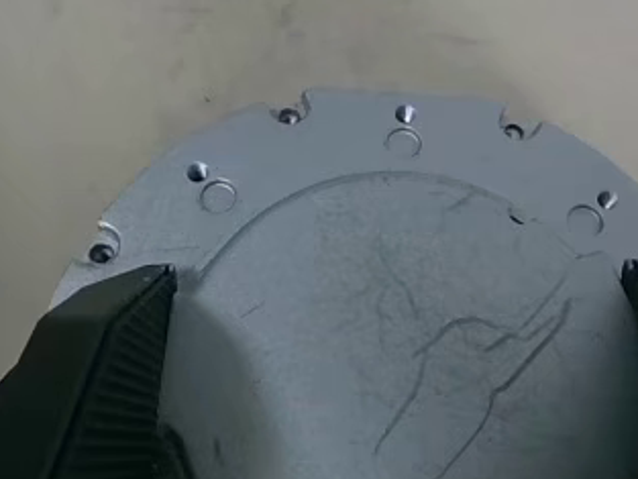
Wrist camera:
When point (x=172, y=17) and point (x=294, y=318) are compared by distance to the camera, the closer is point (x=294, y=318).
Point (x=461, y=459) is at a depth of 0.090 m.
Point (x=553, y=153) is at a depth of 0.107 m.
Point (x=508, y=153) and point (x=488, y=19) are 0.054 m apart.
